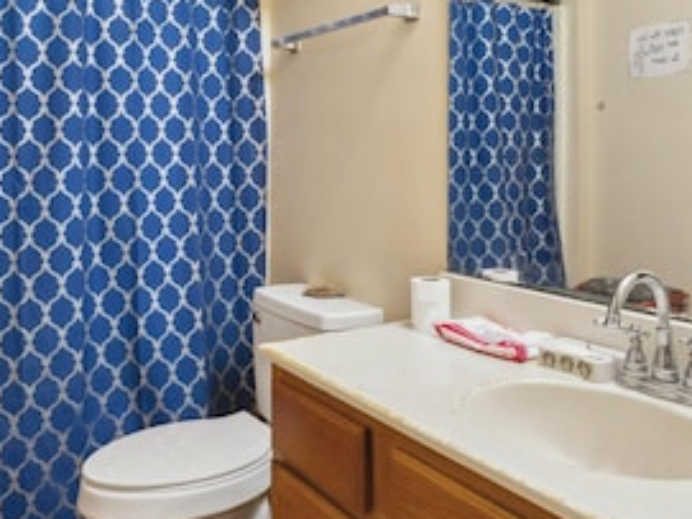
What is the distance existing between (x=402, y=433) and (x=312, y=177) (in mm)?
1144

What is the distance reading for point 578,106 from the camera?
1396 mm

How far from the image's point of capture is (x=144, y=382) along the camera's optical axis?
7.32ft

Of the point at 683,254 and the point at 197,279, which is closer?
the point at 683,254

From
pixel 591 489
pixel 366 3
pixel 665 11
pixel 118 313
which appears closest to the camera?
pixel 591 489

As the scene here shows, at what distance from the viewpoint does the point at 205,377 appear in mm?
2327

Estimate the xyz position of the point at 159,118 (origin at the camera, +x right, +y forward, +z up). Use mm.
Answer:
(-569, 2135, 434)

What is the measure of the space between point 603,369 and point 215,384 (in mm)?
1430

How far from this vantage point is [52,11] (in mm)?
1959

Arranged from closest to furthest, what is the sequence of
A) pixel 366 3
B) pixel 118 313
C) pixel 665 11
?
pixel 665 11 → pixel 366 3 → pixel 118 313

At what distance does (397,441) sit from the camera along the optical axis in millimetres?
1132

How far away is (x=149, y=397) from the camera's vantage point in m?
2.25

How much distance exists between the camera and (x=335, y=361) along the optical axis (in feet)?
4.48

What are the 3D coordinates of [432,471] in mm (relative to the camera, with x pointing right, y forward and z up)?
(121, 1062, -289)

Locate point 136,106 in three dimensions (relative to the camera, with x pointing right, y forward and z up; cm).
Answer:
(-63, 210, 47)

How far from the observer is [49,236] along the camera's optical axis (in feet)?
6.72

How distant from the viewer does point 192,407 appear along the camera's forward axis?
231 cm

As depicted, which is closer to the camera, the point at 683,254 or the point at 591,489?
the point at 591,489

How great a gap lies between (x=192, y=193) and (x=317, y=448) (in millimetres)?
1139

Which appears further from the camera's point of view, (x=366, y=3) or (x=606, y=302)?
(x=366, y=3)

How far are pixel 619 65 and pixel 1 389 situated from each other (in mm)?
1814

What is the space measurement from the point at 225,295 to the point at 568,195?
49.4 inches

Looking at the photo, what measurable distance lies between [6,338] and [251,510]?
844mm
